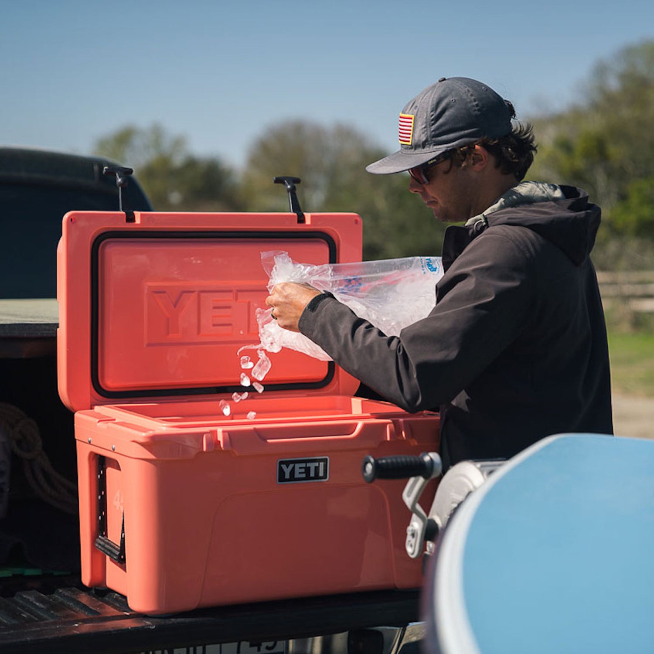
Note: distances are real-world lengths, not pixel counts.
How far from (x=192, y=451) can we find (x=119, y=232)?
2.46 feet

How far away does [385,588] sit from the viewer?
8.57 feet

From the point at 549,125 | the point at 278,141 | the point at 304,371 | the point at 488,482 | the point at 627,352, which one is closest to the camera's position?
the point at 488,482

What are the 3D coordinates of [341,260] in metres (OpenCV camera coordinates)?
(0.04, -0.20, 3.12)

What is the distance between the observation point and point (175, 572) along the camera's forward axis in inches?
93.3

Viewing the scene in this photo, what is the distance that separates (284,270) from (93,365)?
57 centimetres

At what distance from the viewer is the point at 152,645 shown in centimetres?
235

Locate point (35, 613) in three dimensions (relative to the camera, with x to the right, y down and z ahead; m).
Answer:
(-0.70, 0.69, 2.51)

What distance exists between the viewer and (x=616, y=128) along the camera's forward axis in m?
25.6

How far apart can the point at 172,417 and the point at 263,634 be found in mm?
707

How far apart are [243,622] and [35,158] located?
8.87ft

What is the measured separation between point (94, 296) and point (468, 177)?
1027 millimetres

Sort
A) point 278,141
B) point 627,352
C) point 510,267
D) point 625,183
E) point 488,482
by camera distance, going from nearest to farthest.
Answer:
point 488,482
point 510,267
point 627,352
point 625,183
point 278,141

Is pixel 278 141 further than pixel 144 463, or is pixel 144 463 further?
pixel 278 141

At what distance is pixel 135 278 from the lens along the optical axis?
2816 mm

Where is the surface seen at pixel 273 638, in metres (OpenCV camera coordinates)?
(-0.13, 0.74, 2.47)

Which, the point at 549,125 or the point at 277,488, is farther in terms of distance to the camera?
the point at 549,125

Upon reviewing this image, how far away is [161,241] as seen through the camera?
9.39ft

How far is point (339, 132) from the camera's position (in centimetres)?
5041

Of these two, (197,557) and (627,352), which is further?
(627,352)

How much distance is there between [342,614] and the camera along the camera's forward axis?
252 centimetres

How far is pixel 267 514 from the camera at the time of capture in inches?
96.2

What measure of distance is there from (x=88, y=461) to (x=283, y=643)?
0.68 m
